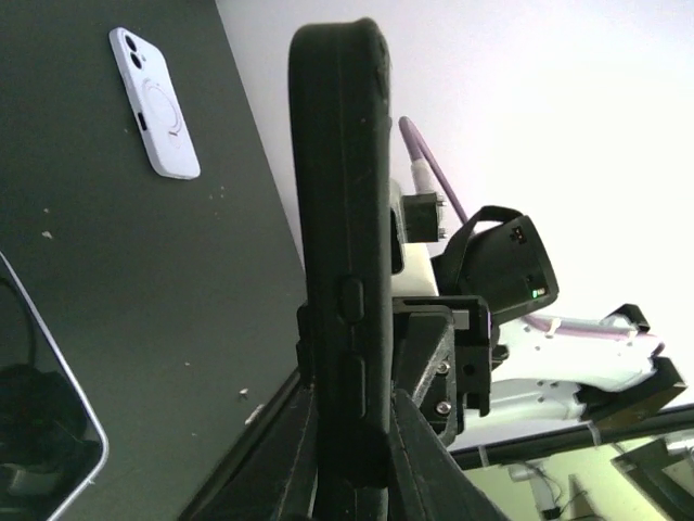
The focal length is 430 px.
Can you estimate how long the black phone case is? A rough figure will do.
0.07 m
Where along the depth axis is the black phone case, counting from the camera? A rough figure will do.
0.06 m
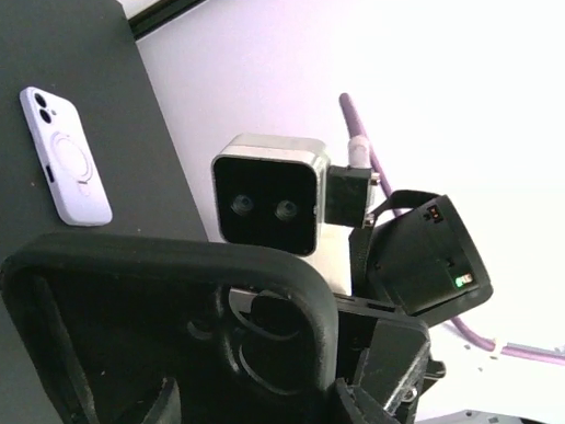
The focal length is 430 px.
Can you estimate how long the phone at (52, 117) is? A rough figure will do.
0.15 m
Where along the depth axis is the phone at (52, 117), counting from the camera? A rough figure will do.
0.45 m
